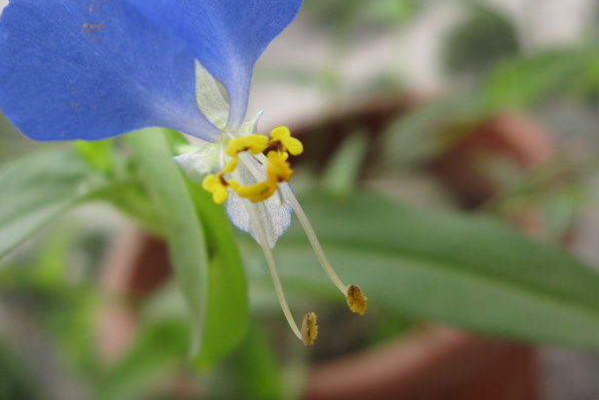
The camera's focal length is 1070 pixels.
Let me know the depth of the green leaf at (195, 247).

The camera's distance to the green leaf at (195, 247) comes out to 0.068 metres.

Compute the depth of the yellow stamen at (317, 248) in camera coordinates.

The yellow stamen at (317, 248) sits 0.068 metres from the camera.

Between the yellow stamen at (317, 248) and the narrow leaf at (175, 221), what's the distance?

The distance of the yellow stamen at (317, 248) from the narrow leaf at (175, 221) is about 0.010 metres.

